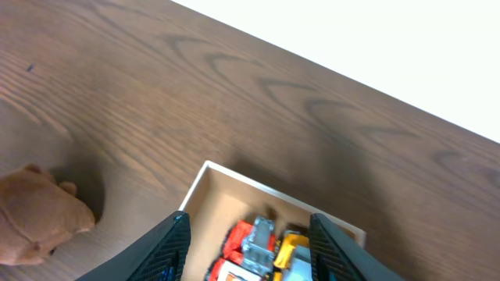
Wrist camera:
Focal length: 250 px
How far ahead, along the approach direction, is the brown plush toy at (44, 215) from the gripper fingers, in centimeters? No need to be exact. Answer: 14 cm ahead.
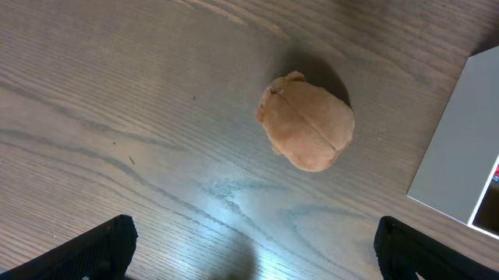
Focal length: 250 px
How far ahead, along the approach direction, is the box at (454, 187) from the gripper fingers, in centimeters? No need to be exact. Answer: 13 cm ahead.
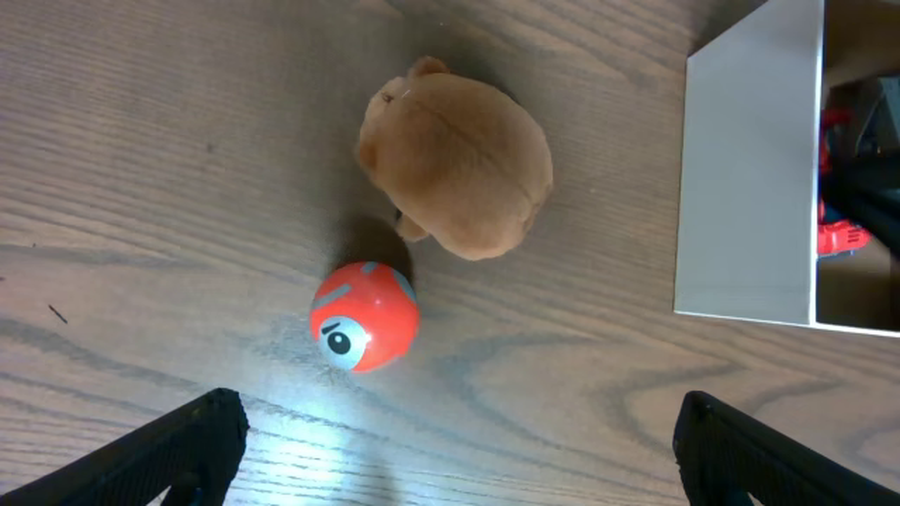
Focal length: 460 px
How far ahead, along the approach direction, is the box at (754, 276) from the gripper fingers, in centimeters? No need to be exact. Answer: 15 cm ahead.
